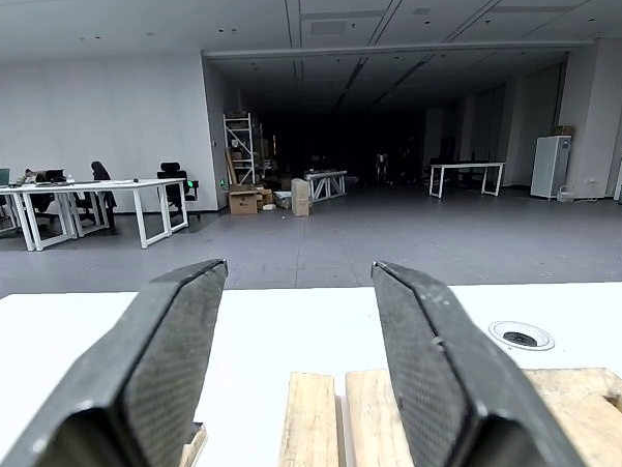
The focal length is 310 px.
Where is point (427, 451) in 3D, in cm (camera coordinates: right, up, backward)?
(2.3, -4.3, -5.9)

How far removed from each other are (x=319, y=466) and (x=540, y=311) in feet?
1.164

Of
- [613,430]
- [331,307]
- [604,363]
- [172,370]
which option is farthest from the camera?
[331,307]

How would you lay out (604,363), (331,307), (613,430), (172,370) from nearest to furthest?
(172,370)
(613,430)
(604,363)
(331,307)

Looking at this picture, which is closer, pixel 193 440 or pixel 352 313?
pixel 193 440

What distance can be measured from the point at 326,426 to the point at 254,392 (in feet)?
0.273

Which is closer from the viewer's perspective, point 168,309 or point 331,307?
point 168,309

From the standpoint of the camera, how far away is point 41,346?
1.083 feet

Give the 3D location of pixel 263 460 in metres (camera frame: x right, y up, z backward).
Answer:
(-0.031, -0.149, -0.196)

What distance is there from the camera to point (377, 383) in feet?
0.778

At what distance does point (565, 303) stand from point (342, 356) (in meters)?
0.314

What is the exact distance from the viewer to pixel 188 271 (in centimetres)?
7.4

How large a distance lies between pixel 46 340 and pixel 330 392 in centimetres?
33.7

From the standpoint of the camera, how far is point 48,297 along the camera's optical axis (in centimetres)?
45.6

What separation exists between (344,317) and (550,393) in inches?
8.18

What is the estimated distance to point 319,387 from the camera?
0.233 metres

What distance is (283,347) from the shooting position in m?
0.322

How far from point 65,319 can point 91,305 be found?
0.038m

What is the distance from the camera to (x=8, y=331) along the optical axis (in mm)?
361

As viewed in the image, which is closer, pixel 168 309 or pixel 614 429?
pixel 168 309

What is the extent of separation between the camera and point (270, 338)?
13.31 inches

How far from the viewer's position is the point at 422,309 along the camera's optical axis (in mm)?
65

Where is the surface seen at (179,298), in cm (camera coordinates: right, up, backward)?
(-2.7, -1.4, -6.4)
